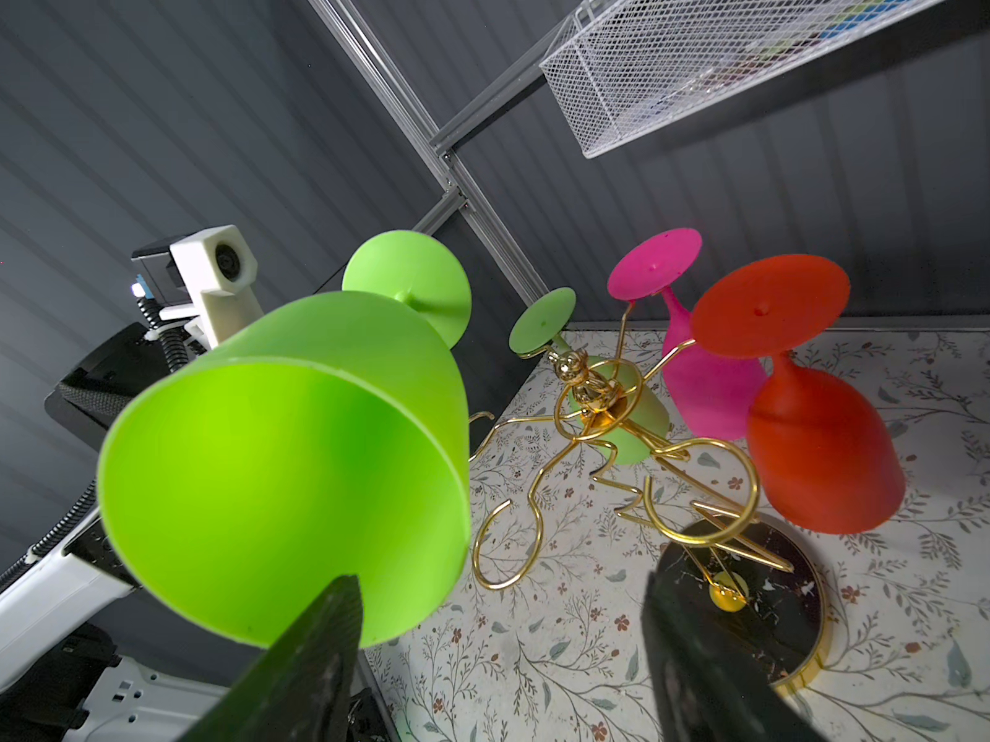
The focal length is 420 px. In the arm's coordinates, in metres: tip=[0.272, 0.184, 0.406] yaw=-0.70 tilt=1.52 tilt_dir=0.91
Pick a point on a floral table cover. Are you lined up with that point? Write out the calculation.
Floral table cover: pixel (951, 658)
Spot straight below the gripper: below the picture
Offset right in the picture ≈ 0.136 m
Offset up in the picture ≈ 0.101 m
Picture right, in the arm's axes = (cos(yaw), sin(yaw)) = (cos(-0.70), sin(-0.70)) = (0.765, -0.644)
Picture up, in the arm's axes = (-sin(yaw), cos(yaw)) = (0.644, 0.765)
Move = offset right × picture right + offset up × picture up = 0.136 × (0.765, -0.644) + 0.101 × (0.644, 0.765) = (0.169, -0.010) m
New position = tip + move = (0.272, 0.184) + (0.169, -0.010) = (0.441, 0.174) m
Distance to move = √(0.169² + (-0.010)²) = 0.169 m
Lined up (within 0.02 m)? 0.169 ≥ 0.02, so no
